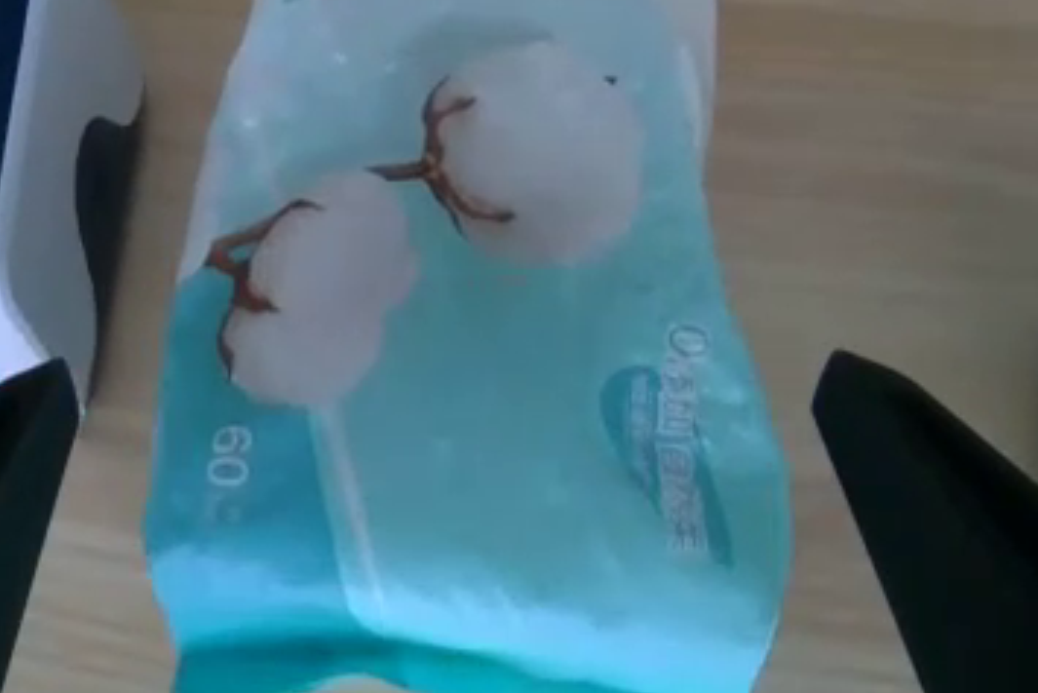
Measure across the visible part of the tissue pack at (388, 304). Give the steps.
Real span ≈ 10.6 cm
Edge pixels: (178, 280), (748, 346)
Span in the image = √((748 − 178)² + (346 − 280)²) = 574 px
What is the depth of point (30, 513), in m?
0.106
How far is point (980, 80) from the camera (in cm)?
25.6
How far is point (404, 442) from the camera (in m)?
0.159
